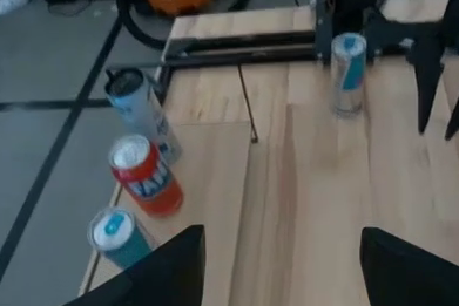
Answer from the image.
Which way does the blue-topped can at (121, 240) need to move relative to the camera to reach the white can at (348, 43), farther or closer?
=> farther
Going by the image alone, is the blue-topped can at (121, 240) on the right or the left of the white can at (348, 43)?
=> left
Does the width of the white can at (348, 43) fall short of 7 centimeters? Answer yes or no.
=> yes
The blue-topped can at (121, 240) won't move. To reach it, does the white can at (348, 43) go up or down in the image?
=> down
